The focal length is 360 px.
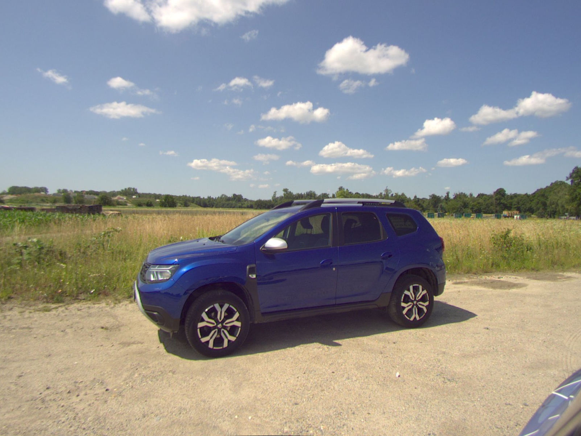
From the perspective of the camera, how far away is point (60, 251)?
25.9 ft

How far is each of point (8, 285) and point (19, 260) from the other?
61.9 inches

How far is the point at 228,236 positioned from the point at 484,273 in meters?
7.73

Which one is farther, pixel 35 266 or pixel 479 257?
pixel 479 257

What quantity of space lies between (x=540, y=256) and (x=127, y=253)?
11.9m

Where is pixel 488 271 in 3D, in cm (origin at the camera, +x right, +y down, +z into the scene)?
(533, 138, 999)

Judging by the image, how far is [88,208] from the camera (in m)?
52.4

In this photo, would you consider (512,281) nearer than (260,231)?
No

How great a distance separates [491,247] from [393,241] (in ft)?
25.0

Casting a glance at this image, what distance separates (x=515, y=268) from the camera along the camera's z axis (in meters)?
10.2

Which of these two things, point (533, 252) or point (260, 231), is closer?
point (260, 231)

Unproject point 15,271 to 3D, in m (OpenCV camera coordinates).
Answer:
(-5.09, 0.97, 6.46)

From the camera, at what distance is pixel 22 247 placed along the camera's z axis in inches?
293

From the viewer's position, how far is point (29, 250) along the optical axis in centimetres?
702

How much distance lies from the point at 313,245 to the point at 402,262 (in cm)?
127

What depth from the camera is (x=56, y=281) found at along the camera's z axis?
234 inches

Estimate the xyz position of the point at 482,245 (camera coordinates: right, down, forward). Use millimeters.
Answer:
(5759, 805, 11140)

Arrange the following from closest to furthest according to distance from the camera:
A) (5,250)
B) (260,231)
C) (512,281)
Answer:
1. (260,231)
2. (5,250)
3. (512,281)

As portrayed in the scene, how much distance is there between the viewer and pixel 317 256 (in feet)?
14.1

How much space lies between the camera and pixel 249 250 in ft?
13.3

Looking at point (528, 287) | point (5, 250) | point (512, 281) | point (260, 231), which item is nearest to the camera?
point (260, 231)

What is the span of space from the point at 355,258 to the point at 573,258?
429 inches

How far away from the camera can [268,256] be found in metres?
4.09
